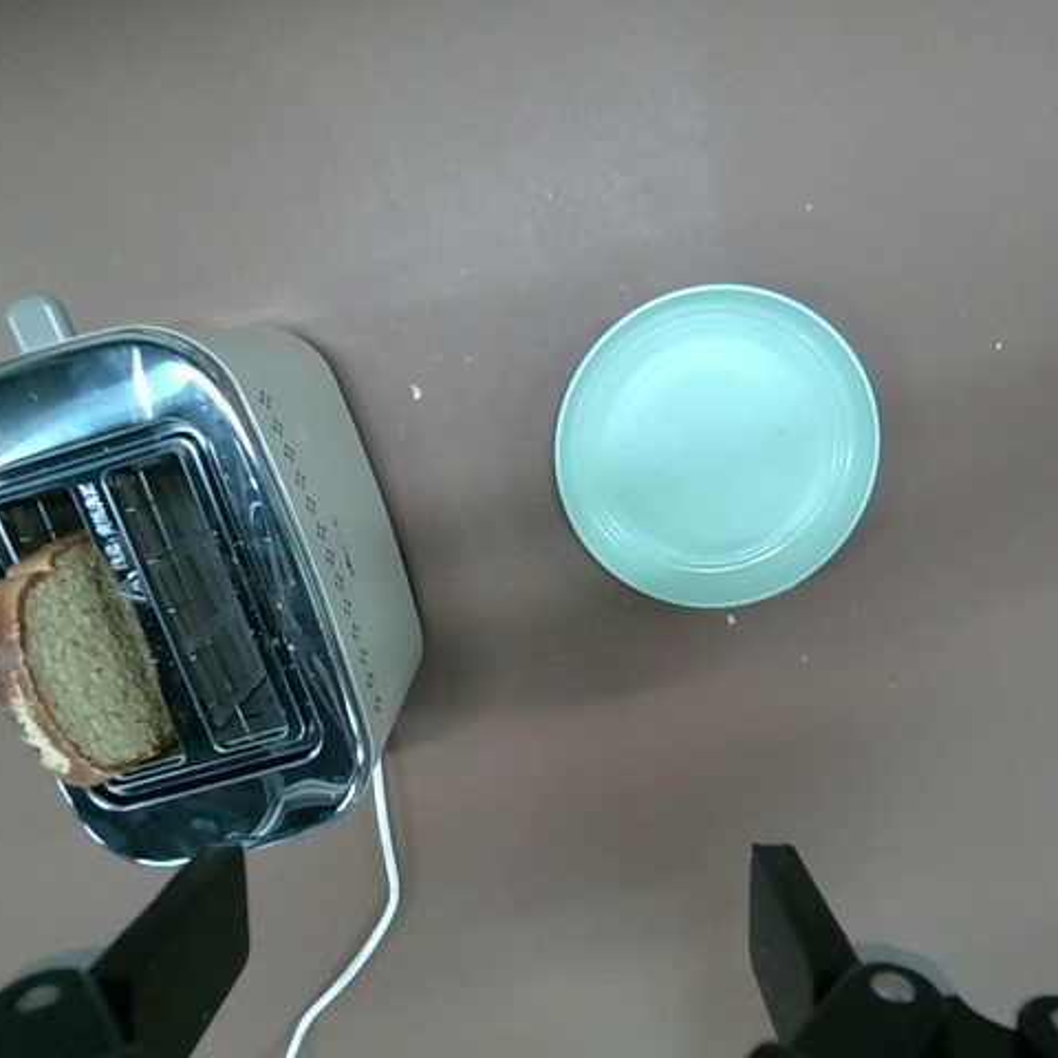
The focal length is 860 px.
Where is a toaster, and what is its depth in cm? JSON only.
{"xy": [340, 554], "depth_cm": 42.3}
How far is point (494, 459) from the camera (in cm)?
54.8
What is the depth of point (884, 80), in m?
0.49
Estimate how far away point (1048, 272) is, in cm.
52.0
